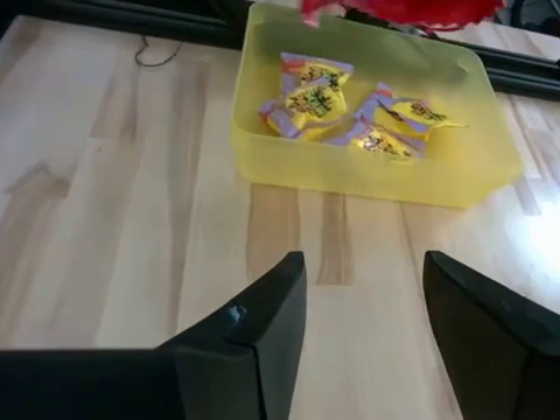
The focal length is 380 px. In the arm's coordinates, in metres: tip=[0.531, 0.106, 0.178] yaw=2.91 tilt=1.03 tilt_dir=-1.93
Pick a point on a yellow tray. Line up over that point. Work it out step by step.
Yellow tray: at (432, 70)
Going straight down, the gripper lands at: (297, 398)
Offset right in the image ≈ 0.132 m
Offset up in the image ≈ 0.356 m
Image right, in the arm's axes = (cos(yaw), sin(yaw)) = (cos(2.91), sin(2.91)) = (-0.973, 0.230)
Image up, in the arm's axes = (-sin(yaw), cos(yaw)) = (-0.230, -0.973)
Move = offset right × image right + offset up × image up = 0.132 × (-0.973, 0.230) + 0.356 × (-0.230, -0.973) = (-0.210, -0.316) m
Target = tip + move = (0.531, 0.106) + (-0.210, -0.316) = (0.321, -0.210) m
Distance to move = √((-0.210)² + (-0.316)²) = 0.379 m
Lined up already (within 0.02 m)? 0.379 ≥ 0.02, so no
